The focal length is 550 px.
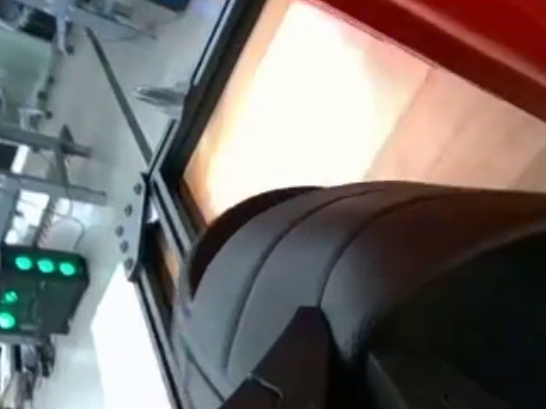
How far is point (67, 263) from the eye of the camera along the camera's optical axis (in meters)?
3.655

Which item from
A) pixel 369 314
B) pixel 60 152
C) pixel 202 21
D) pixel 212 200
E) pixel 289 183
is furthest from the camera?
pixel 60 152

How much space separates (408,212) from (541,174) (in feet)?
0.316

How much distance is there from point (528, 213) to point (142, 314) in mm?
350

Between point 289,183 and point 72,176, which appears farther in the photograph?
point 72,176

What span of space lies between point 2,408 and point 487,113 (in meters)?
5.268

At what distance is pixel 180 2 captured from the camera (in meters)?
2.991

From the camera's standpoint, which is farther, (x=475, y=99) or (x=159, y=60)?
(x=159, y=60)

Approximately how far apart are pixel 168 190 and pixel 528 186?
253 millimetres

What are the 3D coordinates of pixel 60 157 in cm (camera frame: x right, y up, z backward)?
(-149.3, 32.7, -388.2)

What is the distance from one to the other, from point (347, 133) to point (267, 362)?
20.3 cm

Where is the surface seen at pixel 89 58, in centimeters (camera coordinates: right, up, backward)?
(-140.0, 110.8, -425.6)

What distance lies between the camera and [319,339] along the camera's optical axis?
85 millimetres

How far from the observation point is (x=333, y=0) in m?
0.102

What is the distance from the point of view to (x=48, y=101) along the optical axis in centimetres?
502.1

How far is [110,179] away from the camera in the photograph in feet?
11.189

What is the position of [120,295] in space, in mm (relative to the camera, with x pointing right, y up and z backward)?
(-127, -76, -453)

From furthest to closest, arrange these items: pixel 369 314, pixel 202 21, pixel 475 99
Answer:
pixel 202 21 > pixel 475 99 > pixel 369 314

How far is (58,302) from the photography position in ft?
12.097

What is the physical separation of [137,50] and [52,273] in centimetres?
153.4

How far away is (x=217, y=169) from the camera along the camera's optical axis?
0.364m

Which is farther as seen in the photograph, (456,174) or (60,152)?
(60,152)

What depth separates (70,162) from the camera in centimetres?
413.3
